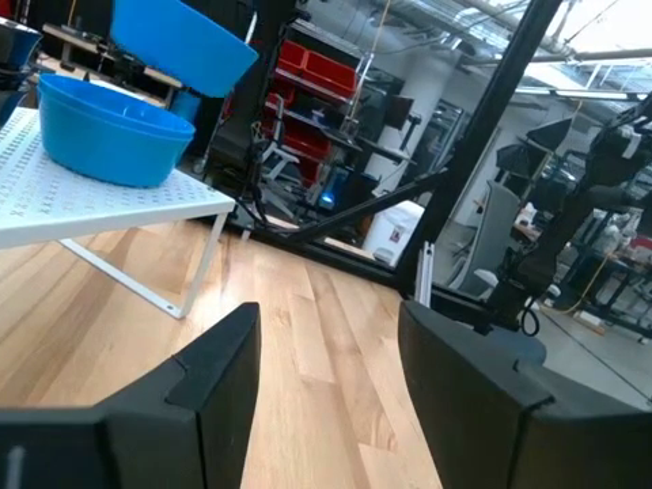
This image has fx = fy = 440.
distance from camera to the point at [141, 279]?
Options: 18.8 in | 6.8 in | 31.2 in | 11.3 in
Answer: 18.8 in
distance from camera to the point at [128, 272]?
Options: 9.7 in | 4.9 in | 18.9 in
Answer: 18.9 in
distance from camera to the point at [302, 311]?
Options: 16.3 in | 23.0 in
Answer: 23.0 in
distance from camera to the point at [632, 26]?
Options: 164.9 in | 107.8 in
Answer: 164.9 in
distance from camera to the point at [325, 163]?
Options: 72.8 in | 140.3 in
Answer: 140.3 in
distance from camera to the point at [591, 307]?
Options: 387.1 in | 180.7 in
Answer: 180.7 in
